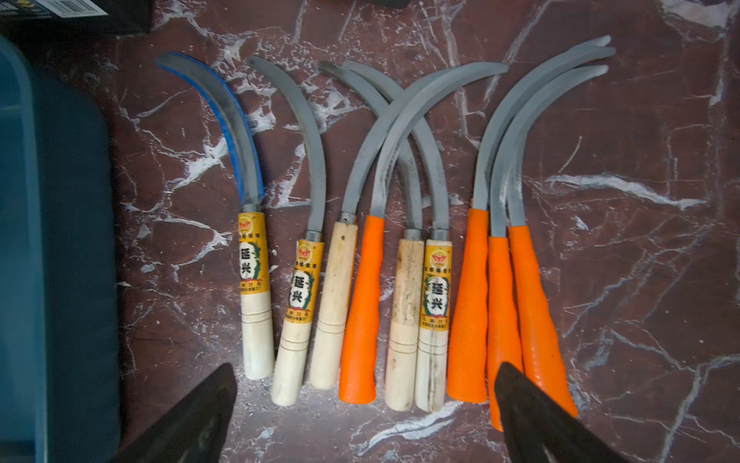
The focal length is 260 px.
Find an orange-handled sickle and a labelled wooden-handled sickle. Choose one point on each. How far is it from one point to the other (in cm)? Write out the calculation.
Orange-handled sickle: at (505, 343), depth ≈ 20.8 cm
Labelled wooden-handled sickle: at (309, 248), depth ≈ 21.5 cm
Difference in the image plane ≈ 17.3 cm
Depth difference = 21.5 - 20.8 = 0.7 cm
Straight-line distance = sqrt(difference in the image plane^2 + depth difference^2) = sqrt(17.3^2 + 0.7^2) = 17.3 cm
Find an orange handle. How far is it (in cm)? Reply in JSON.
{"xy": [363, 322], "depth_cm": 21.6}
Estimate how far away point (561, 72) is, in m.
0.221
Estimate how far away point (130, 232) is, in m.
0.240
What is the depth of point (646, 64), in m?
0.220
